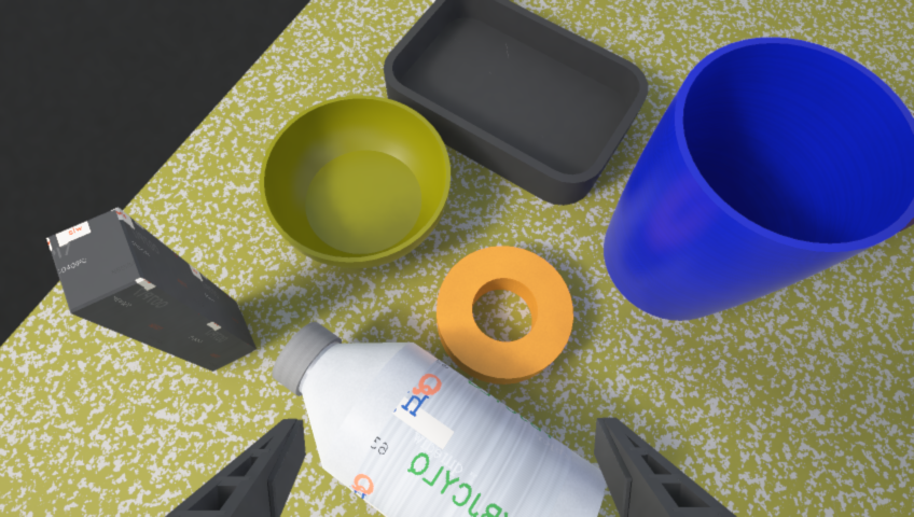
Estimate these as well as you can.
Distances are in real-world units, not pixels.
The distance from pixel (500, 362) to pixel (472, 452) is 0.061 m.
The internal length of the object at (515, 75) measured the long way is 0.126 m.
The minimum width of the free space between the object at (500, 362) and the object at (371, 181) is 0.020 m.
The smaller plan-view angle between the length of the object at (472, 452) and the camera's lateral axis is 34°.
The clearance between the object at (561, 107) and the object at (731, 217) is 0.017 m.
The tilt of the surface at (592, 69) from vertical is 0°.
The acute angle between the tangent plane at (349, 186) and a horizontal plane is 0°.
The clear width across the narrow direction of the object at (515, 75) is 0.081 m.
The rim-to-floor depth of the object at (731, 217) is 0.109 m.
